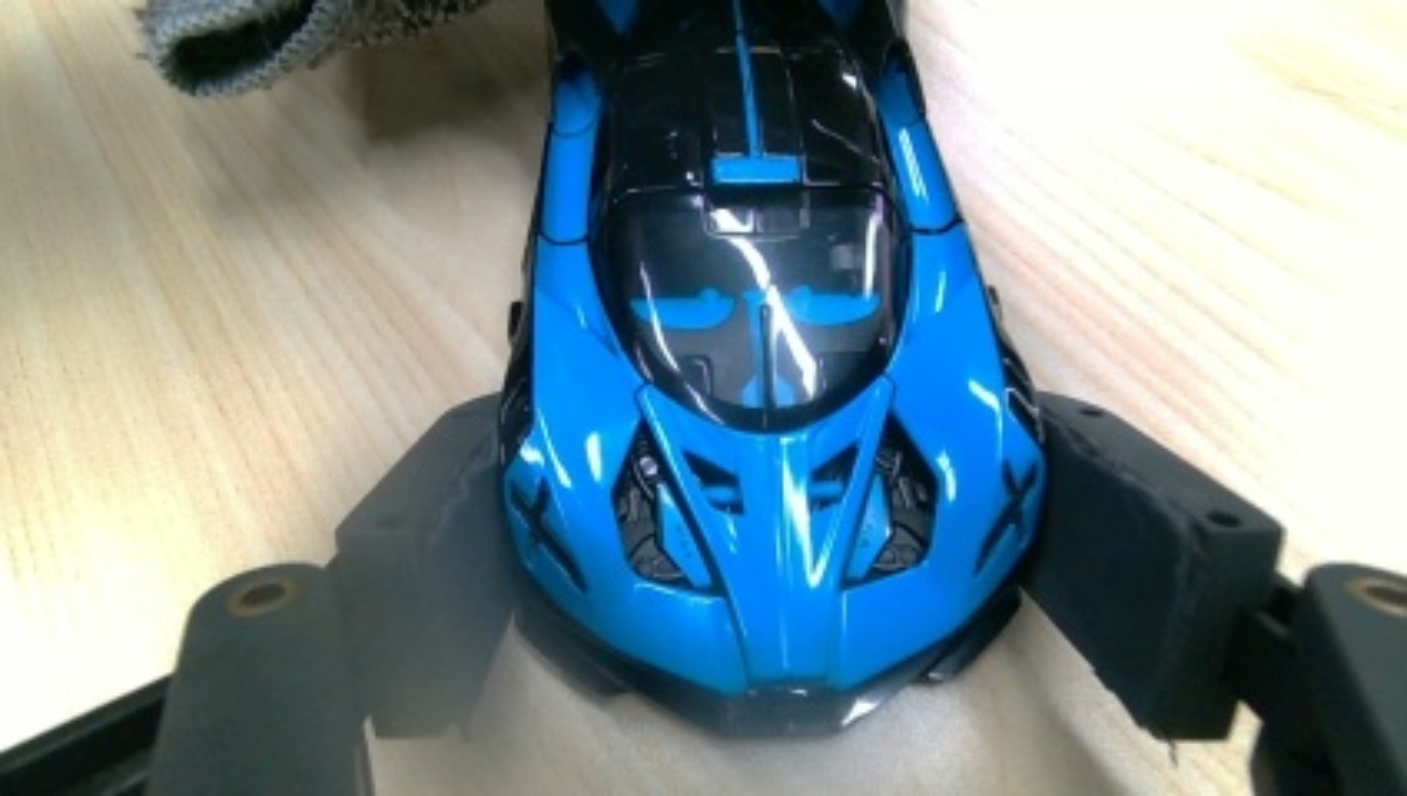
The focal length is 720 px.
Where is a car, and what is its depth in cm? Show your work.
Position in the image: (768, 416)
Edge pixels: (509, 366), (1023, 366)
Apparent span = 1023 - 509 = 514 px
Actual span ≈ 5.9 cm
Depth = focal length * actual span / apparent span = 720 * 5.9 / 514 = 8.3 cm
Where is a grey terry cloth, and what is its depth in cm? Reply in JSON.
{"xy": [227, 44], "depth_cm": 12.5}
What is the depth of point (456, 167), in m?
0.145
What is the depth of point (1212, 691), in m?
0.065
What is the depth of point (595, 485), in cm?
7.5
